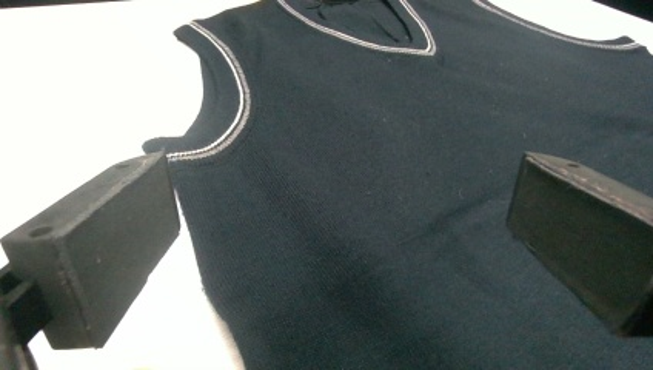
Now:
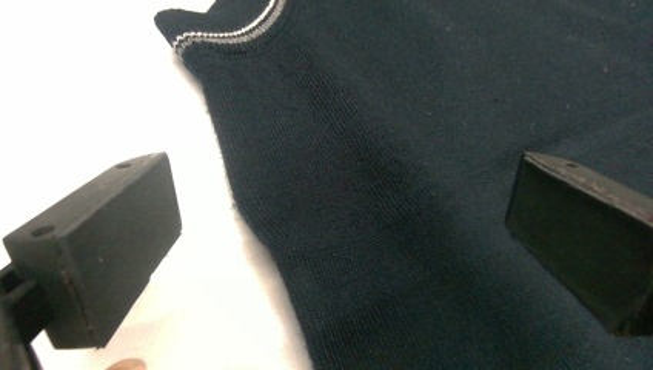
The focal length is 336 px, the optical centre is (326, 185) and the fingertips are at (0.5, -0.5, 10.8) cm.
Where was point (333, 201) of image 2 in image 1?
[286, 276]
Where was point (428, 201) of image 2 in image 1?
[362, 268]
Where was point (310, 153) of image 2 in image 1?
[266, 238]
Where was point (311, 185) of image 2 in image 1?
[267, 265]
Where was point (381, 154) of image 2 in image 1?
[323, 233]
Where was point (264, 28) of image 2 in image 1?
[229, 141]
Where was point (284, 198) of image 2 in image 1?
[243, 278]
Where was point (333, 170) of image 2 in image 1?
[286, 250]
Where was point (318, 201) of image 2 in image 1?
[272, 278]
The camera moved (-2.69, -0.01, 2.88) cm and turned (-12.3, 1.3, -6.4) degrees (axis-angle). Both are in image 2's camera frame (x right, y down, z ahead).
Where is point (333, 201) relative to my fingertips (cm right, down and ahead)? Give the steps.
Match in image 1: (286, 276)
Lens distortion: small
With the camera's turn undone = (286, 276) rotated by (12.3, -1.3, 6.4) degrees = (274, 197)
Disparity in x = 274 - 333 = -59 px
Pixels from centre = 274 - 326 = -52 px
Depth = (focal length * move right - pixels from centre * move ahead) / disparity = (336 * (-2.69) - (-52) * 2.88) / (-59) = (-903.84 - (-149.76)) / (-59) = -754.08 / (-59) = 12.8 cm
Right of the camera = (x - centre x) * depth / focal length = (333 - 326) * 12.8 / 336 = 0.3 cm
Down from the camera = (y - centre y) * depth / focal length = (201 - 185) * 12.8 / 336 = 0.6 cm
From the fingertips = (right, down, depth) - fingertips = (0.3, 0.6, 12.8) - (0.5, -0.5, 10.8) = (-0.2, 1.1, 2.0) cm
Between the fingers? no
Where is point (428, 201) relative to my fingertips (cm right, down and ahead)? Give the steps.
Match in image 1: (362, 268)
Lens distortion: small
With the camera's turn undone = (362, 268) rotated by (12.3, -1.3, 6.4) degrees = (348, 197)
Disparity in x = 348 - 428 = -80 px
Pixels from centre = 348 - 326 = 22 px
Depth = (focal length * move right - pixels from centre * move ahead) / disparity = (336 * (-2.69) - 22 * 2.88) / (-80) = (-903.84 - 63.36) / (-80) = -967.2 / (-80) = 12.1 cm
Right of the camera = (x - centre x) * depth / focal length = (428 - 326) * 12.1 / 336 = 3.7 cm
Down from the camera = (y - centre y) * depth / focal length = (201 - 185) * 12.1 / 336 = 0.6 cm
From the fingertips = (right, down, depth) - fingertips = (3.7, 0.6, 12.1) - (0.5, -0.5, 10.8) = (3.2, 1.1, 1.3) cm
Between the fingers? maybe
